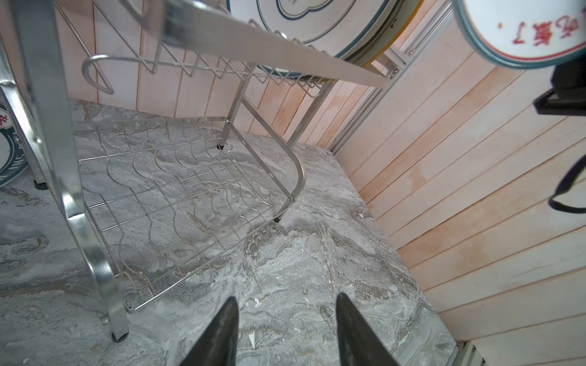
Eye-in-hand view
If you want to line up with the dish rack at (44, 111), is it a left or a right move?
Left
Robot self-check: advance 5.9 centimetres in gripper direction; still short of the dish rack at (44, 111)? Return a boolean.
False
